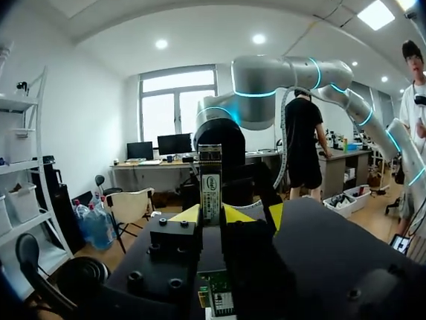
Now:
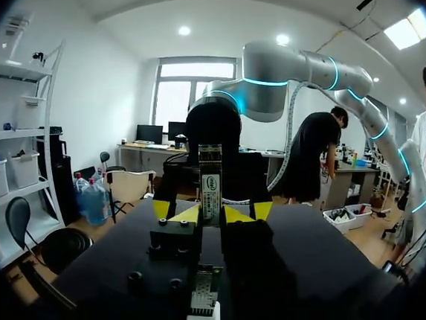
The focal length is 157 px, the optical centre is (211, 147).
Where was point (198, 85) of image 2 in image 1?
[182, 95]
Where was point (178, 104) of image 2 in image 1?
[164, 117]
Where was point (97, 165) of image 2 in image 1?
[93, 189]
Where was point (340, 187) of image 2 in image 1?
[335, 174]
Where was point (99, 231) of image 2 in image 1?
[107, 254]
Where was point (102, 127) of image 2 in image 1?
[92, 151]
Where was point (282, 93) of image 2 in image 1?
[272, 101]
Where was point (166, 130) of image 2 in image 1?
[156, 145]
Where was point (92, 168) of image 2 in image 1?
[89, 193]
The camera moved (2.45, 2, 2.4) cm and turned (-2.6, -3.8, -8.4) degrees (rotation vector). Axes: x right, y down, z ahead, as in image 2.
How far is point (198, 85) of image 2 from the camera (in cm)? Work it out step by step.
Same point in image 1: (182, 95)
Lens distortion: small
With the camera's turn undone = (182, 95) rotated by (2.6, 3.8, 8.4) degrees = (201, 84)
Shift in x = 201 - 198 = 3 px, too small to triangulate
Depth by eye ~ 301.7 cm
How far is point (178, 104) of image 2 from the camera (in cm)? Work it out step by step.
Same point in image 1: (164, 117)
Lens distortion: small
With the camera's turn undone = (164, 117) rotated by (2.6, 3.8, 8.4) degrees = (180, 104)
Shift in x = 180 - 178 = 2 px, too small to triangulate
Depth by eye ~ 309.2 cm
